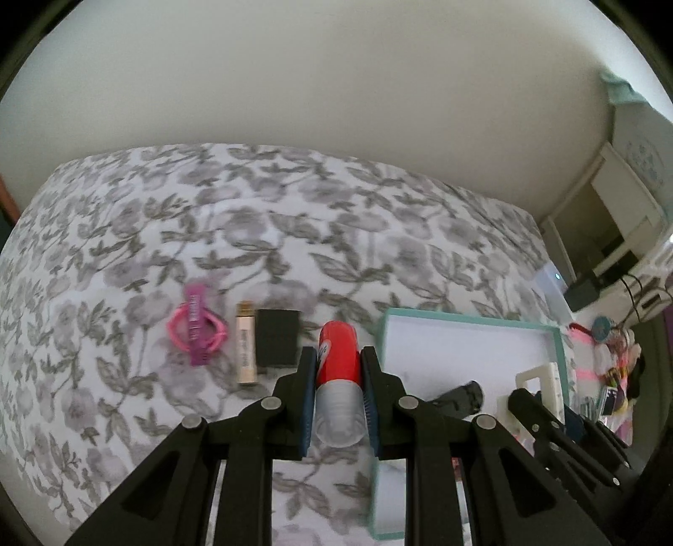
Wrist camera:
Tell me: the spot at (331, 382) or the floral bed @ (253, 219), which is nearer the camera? spot at (331, 382)
